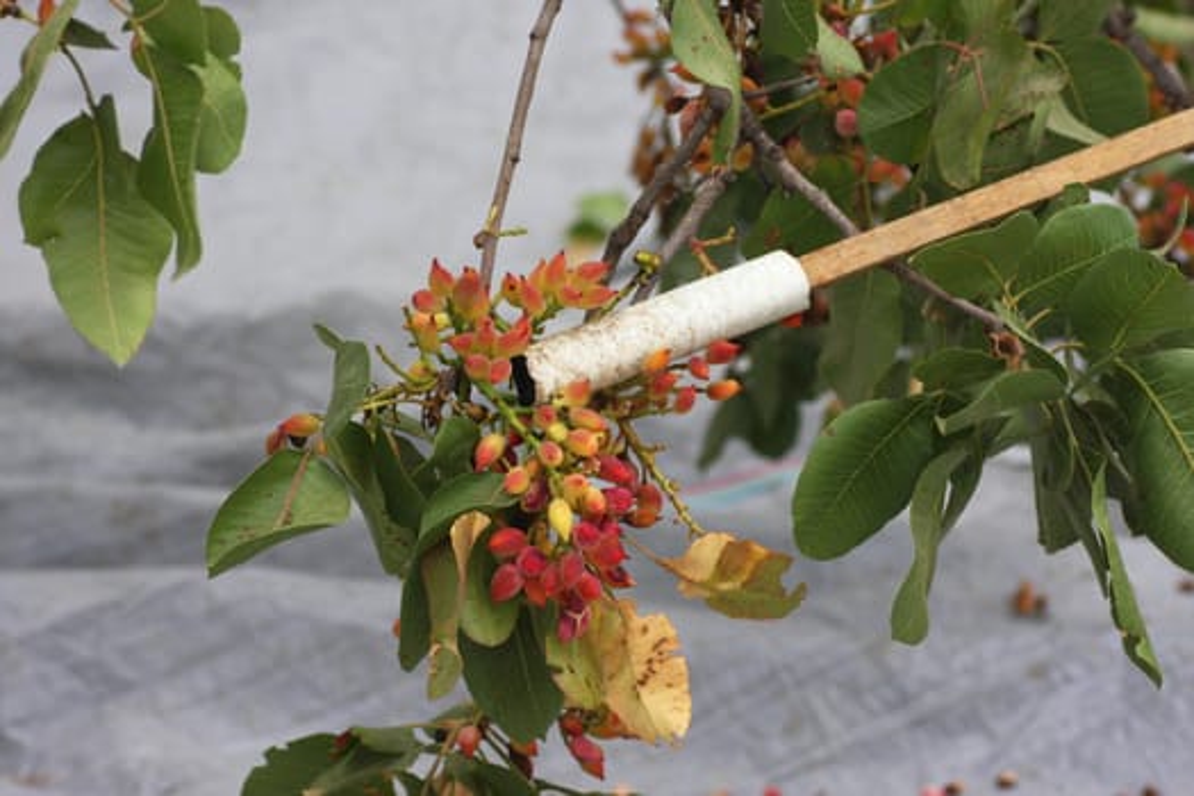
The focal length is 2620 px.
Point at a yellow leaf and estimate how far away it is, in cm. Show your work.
Position in the image: (735, 576)
Endpoints: (662, 560), (803, 597)
Apparent size = √((803 - 662)² + (597 - 560)²) = 146 px
Actual size ≈ 6.8 cm
Depth = focal length · actual size / apparent size = 2620 · 6.8 / 146 = 122.0 cm
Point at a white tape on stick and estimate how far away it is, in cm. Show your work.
Position in the image: (672, 324)
Endpoints: (531, 376), (806, 276)
Apparent size = √((806 - 531)² + (376 - 276)²) = 293 px
Actual size ≈ 13.8 cm
Depth = focal length · actual size / apparent size = 2620 · 13.8 / 293 = 123.4 cm
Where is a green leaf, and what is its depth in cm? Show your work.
Position in the image: (96, 233)
Endpoints: (71, 121), (123, 362)
Apparent size = √((123 - 71)² + (362 - 121)²) = 247 px
Actual size ≈ 11.5 cm
Depth = focal length · actual size / apparent size = 2620 · 11.5 / 247 = 122.0 cm
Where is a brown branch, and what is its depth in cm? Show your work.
Position in the image: (847, 221)
Endpoints: (742, 130), (1001, 330)
Apparent size = √((1001 - 742)² + (330 - 130)²) = 327 px
Actual size ≈ 17.4 cm
Depth = focal length · actual size / apparent size = 2620 · 17.4 / 327 = 139.4 cm
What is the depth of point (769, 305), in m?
1.28
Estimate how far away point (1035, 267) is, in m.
1.23
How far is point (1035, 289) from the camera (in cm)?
123.7
